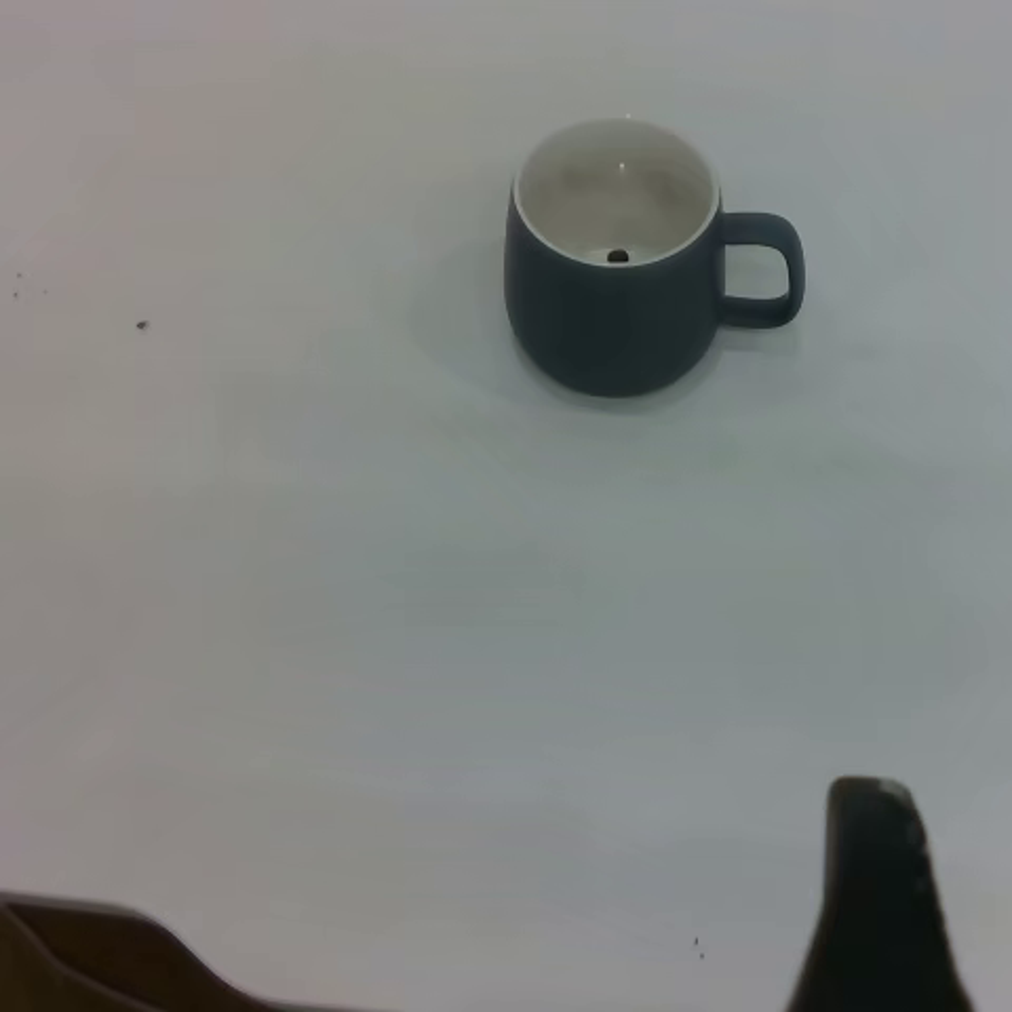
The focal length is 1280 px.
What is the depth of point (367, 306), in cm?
58.0
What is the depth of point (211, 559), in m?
0.519
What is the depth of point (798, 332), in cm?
57.8
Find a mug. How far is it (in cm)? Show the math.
Pixel: (620, 232)
Opposite edges: (574, 126), (696, 362)
Apparent size = √((696 − 574)² + (362 − 126)²) = 266 px
Actual size ≈ 11.1 cm
Distance = focal length × actual size / apparent size = 1280 × 11.1 / 266 = 53.4 cm
